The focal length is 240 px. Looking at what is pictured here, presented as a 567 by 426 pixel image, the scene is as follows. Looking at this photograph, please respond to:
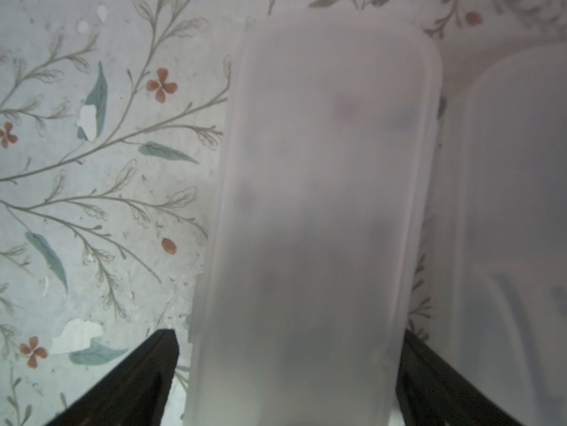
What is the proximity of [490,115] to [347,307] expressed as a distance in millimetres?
91

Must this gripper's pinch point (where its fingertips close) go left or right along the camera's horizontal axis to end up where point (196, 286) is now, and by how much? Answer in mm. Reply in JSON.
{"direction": "left", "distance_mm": 40}

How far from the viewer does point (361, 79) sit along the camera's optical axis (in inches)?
3.88

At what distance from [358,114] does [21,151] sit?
0.544 ft

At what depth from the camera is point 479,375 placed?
0.315 feet

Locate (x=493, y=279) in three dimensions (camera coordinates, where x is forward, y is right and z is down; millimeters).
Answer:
(94, 83, 24)

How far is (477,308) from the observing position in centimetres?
9.5

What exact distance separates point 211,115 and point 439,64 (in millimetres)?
97

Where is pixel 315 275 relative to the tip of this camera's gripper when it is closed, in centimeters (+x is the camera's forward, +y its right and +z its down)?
(0.7, 1.4, -2.4)

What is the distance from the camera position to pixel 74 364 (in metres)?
0.119

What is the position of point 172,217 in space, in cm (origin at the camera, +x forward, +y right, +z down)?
(11.1, -5.2, 0.2)

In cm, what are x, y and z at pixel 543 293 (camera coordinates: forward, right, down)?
(9.2, 10.0, 2.9)

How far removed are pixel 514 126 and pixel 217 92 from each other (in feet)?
0.399

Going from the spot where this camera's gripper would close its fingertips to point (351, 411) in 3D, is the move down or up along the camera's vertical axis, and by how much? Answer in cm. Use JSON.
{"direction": "down", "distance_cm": 2.9}

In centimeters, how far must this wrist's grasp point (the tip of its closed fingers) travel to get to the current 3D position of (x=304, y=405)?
3.2

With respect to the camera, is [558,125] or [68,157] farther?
[68,157]

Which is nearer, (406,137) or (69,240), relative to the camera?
(406,137)

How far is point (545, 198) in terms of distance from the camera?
9.1 cm

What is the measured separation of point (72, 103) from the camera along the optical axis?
0.115 meters

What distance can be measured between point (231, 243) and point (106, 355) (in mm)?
82

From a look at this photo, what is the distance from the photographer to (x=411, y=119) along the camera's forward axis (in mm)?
96

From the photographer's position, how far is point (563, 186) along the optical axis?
90 millimetres

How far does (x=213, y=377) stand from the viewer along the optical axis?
0.110 metres

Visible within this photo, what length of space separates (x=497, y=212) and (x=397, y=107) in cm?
5.5
